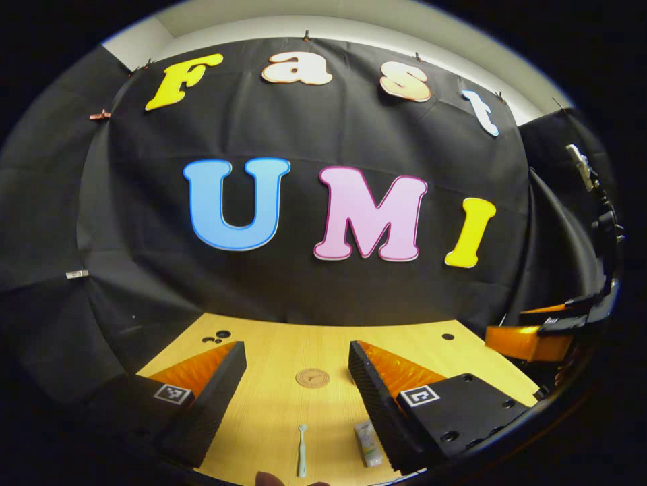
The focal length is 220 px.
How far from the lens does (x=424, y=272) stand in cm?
72.0

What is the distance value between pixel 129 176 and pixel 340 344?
1.033 meters

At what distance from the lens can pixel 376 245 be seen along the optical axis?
0.673 metres

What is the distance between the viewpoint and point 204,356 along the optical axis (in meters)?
0.104

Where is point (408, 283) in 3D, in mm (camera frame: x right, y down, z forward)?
(311, 164, 727)

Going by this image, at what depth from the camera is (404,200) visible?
639 millimetres

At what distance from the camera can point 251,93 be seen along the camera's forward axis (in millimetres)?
511

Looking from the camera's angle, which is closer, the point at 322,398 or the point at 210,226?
the point at 322,398

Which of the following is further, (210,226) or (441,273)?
(441,273)

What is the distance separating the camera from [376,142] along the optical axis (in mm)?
594

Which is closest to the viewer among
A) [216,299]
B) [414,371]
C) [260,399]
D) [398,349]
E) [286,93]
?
[414,371]

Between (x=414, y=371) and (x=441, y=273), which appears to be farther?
(x=441, y=273)

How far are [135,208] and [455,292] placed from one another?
1.304 m

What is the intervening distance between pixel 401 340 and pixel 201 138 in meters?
1.048

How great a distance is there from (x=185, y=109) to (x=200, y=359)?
2.680 feet

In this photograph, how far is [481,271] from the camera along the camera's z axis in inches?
28.98

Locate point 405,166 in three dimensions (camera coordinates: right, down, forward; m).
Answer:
(0.266, -0.275, 0.616)

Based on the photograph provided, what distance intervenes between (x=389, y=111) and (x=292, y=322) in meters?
0.934

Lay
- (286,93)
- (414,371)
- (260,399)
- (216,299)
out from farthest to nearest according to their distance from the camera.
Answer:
(216,299)
(286,93)
(260,399)
(414,371)

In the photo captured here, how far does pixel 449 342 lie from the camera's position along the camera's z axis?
0.663 metres

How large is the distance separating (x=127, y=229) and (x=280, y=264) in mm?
594

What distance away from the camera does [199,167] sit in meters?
0.542

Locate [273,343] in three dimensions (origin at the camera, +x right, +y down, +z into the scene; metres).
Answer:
(-0.159, 0.378, 0.631)
